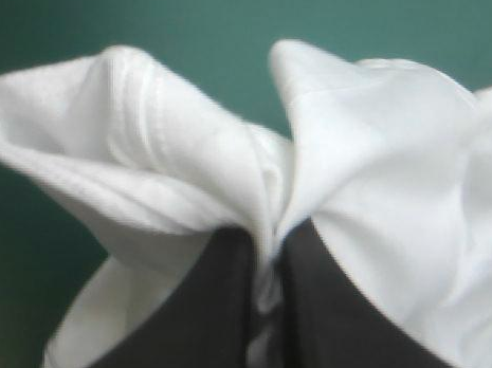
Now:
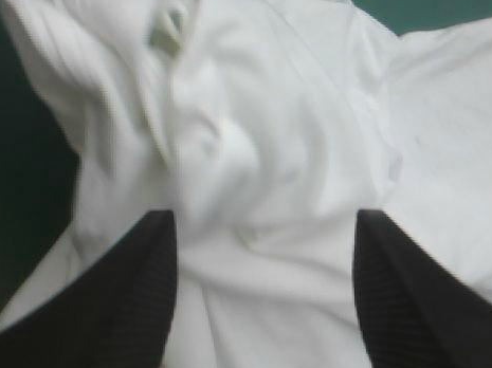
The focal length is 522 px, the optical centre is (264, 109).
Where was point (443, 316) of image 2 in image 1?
on the gripper
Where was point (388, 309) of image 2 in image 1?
on the gripper
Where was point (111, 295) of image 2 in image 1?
on the gripper
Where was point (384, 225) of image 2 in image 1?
on the gripper
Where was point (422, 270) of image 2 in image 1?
on the gripper
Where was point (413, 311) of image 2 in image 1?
on the gripper
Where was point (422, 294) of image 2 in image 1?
on the gripper
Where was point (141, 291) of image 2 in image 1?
on the gripper
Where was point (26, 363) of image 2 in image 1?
on the gripper
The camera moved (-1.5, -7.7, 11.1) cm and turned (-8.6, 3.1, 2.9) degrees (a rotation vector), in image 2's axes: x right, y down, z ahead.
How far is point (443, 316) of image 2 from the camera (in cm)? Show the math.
Same point in image 1: it moves with the camera, so can't triangulate
Depth by eye ≈ 7.5 cm
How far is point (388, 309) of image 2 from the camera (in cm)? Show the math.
Same point in image 1: it moves with the camera, so can't triangulate
Depth by eye ≈ 9.3 cm
